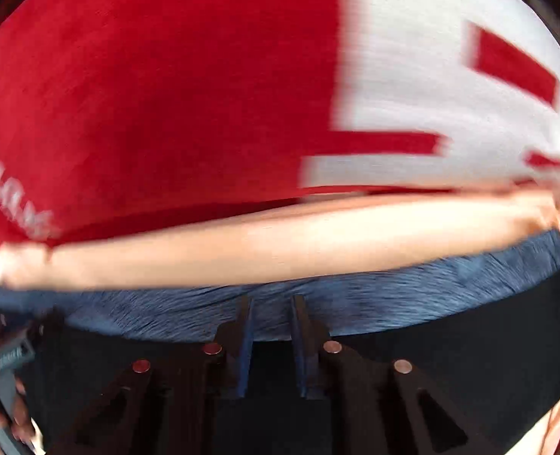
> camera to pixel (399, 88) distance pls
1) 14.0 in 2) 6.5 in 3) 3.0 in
3
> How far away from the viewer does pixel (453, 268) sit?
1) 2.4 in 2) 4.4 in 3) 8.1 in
2
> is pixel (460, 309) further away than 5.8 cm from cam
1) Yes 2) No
1
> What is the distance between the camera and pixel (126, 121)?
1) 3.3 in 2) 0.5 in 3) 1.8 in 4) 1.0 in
1
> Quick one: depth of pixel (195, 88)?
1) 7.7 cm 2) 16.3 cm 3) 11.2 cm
1
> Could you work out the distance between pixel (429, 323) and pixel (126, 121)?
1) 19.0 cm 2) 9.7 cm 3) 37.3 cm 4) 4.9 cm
1
